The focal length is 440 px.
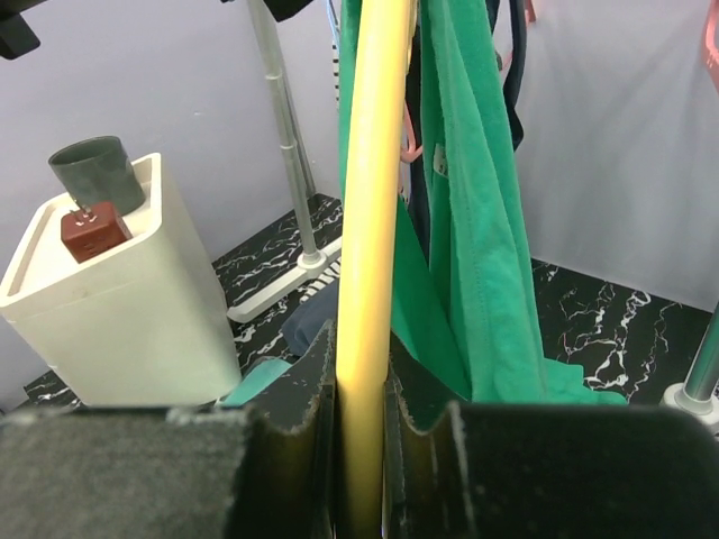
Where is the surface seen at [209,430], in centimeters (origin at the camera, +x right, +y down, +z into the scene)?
(-1.2, 1.2, 3.3)

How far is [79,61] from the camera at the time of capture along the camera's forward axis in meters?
0.655

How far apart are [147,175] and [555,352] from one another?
2.138 ft

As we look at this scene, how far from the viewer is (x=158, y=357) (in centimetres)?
56.4

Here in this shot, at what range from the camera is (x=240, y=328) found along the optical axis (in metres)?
0.750

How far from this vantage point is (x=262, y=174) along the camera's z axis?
0.974 m

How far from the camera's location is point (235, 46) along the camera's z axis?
83.4cm

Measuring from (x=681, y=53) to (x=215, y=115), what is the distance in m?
0.741

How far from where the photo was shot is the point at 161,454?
32 millimetres

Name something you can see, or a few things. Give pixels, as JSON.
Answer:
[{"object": "yellow hanger", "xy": [365, 168]}]

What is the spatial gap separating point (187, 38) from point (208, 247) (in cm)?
39.3

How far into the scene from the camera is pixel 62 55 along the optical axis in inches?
25.12

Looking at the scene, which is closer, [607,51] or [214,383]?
[607,51]

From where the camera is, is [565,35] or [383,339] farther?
[565,35]

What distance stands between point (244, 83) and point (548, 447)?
3.153 ft

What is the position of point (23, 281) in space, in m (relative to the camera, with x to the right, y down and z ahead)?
(-0.399, 0.008, 0.509)

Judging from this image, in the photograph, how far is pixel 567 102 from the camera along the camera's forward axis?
1.962 ft

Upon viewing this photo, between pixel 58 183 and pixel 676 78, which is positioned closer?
pixel 676 78
